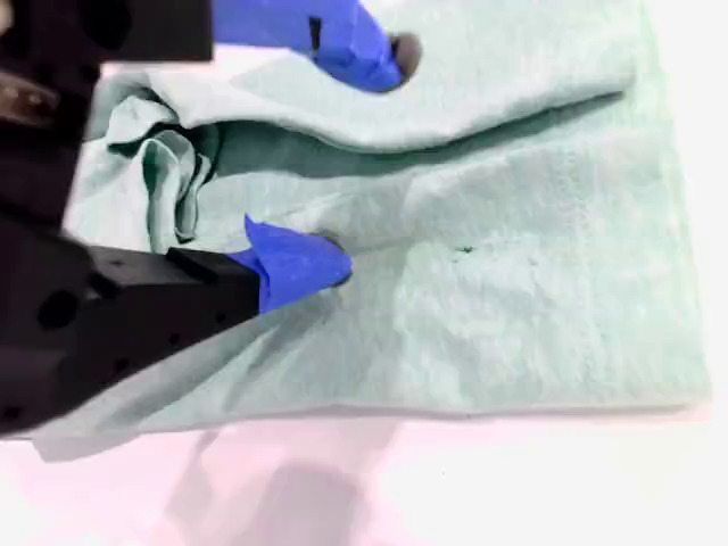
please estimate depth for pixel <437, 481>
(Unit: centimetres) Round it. 13 cm from the camera.
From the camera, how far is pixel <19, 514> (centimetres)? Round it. Depth: 20 cm.
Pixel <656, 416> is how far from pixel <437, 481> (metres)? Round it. Close to 0.06 m.
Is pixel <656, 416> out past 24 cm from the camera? no
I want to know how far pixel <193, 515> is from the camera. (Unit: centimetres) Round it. 16 cm from the camera.
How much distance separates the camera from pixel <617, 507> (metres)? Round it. About 0.11 m from the camera.
